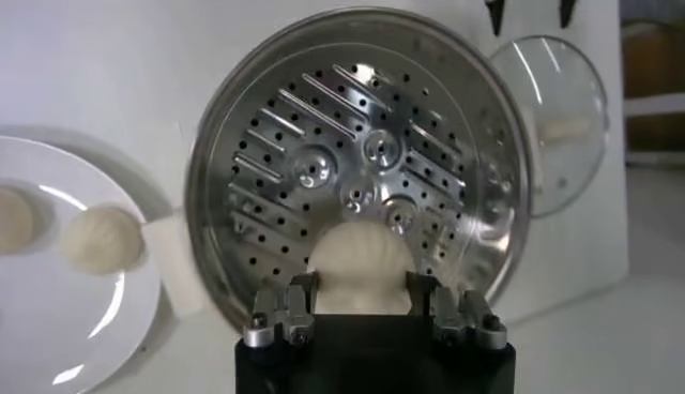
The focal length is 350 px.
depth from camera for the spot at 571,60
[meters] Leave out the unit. 0.549
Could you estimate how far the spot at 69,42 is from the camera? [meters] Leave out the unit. 0.387
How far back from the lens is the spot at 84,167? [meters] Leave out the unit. 0.391
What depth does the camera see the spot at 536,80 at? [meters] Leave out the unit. 0.537
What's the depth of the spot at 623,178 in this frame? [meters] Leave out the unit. 0.611
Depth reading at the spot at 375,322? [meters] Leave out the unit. 0.160
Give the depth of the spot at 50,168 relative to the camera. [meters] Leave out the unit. 0.387
